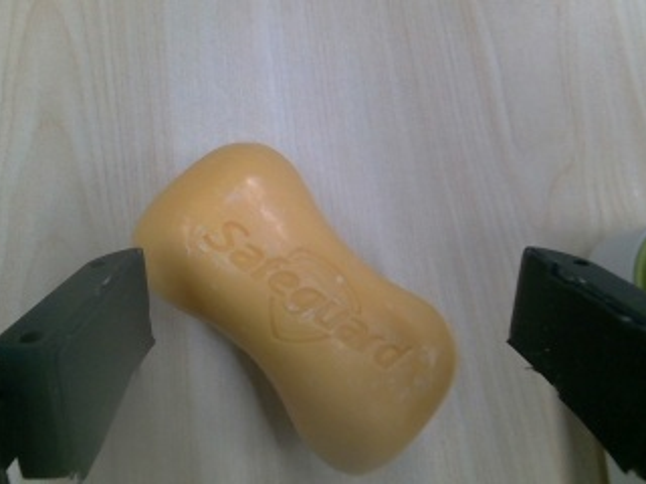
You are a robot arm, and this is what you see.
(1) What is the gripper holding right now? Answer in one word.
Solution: Nothing
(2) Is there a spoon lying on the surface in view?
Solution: No, there is no spoon in view.
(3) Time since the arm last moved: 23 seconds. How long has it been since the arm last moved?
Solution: It has been 23 seconds since the arm last moved.
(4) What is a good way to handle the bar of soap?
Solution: Grip it gently but securely around its narrow middle, since soap can be slippery and dents easily.
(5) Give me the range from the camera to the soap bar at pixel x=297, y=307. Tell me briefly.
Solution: The soap bar at pixel x=297, y=307 lies at roughly 4.1 in from the camera.
